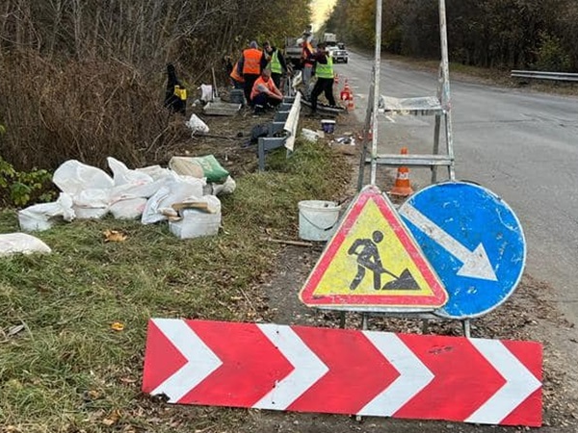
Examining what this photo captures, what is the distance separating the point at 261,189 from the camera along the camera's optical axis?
7.17 m

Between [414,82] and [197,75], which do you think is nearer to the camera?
[197,75]

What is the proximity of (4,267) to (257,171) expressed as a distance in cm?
450

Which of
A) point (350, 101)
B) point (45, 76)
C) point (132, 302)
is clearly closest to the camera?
point (132, 302)

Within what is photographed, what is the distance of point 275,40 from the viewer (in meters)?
36.1

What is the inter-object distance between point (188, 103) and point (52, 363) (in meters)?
14.5

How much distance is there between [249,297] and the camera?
4601 mm

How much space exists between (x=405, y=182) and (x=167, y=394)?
513cm

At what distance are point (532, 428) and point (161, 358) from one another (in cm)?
200

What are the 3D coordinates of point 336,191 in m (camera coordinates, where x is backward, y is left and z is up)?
(-8.06, -0.63, 0.34)

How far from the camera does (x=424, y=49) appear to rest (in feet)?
200

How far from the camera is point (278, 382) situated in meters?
3.20

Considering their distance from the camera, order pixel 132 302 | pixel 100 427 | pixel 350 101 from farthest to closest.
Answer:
pixel 350 101, pixel 132 302, pixel 100 427

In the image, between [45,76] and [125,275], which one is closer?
[125,275]

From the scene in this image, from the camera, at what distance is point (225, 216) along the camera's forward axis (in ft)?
20.4

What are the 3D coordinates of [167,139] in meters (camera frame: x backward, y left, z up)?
(-10.70, 2.15, 1.37)

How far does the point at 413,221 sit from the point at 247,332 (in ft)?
3.79

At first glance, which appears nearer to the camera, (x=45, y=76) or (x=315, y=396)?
(x=315, y=396)

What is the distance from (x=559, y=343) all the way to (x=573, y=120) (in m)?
12.5

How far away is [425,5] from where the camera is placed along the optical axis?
52.0m

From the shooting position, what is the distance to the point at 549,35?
33.0 m

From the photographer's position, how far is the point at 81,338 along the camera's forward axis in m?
3.50

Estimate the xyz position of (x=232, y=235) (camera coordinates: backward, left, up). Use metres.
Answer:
(-5.69, 0.53, -0.18)
